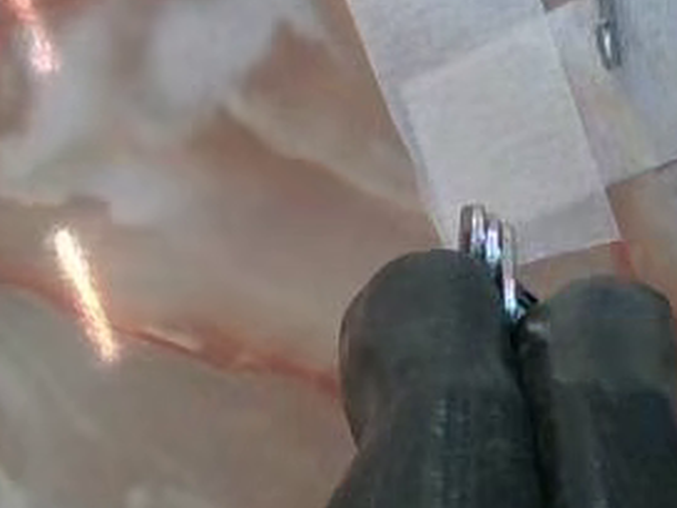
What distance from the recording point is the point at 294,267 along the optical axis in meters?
0.215

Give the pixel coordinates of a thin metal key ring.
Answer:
(486, 237)

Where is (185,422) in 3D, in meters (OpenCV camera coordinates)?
(-0.035, 0.039, 0.237)

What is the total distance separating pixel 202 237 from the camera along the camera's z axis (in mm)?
219

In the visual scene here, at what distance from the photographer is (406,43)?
7.56 inches

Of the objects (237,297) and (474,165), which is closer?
(474,165)

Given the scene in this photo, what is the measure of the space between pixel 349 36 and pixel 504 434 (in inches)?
5.30

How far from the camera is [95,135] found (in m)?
0.218

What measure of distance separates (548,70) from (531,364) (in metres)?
0.109

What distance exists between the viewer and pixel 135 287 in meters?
0.228

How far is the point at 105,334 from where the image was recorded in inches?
9.25

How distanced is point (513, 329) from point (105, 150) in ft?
0.457

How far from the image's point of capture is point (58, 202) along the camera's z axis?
0.226 meters

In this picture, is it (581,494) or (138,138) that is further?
(138,138)

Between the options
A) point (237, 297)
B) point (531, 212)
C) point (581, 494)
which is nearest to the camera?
point (581, 494)

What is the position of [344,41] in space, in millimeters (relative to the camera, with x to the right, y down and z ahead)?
(2, -41, 195)

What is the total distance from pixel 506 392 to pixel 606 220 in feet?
0.396

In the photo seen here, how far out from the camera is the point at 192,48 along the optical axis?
0.205 m
